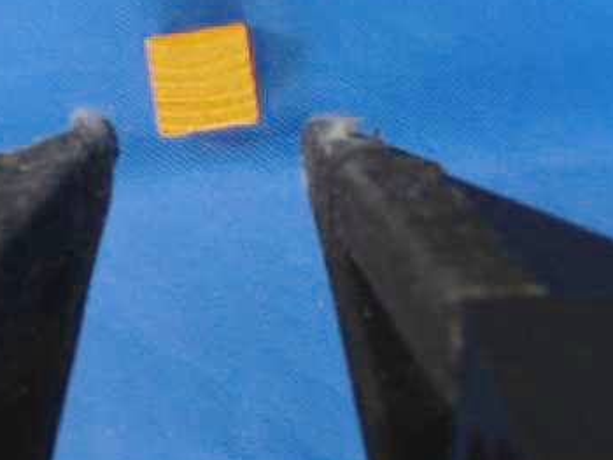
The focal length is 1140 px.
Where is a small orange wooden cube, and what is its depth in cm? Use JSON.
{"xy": [202, 70], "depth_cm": 27.7}
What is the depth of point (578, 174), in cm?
29.9
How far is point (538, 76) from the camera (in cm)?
29.9
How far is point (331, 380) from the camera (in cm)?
30.3
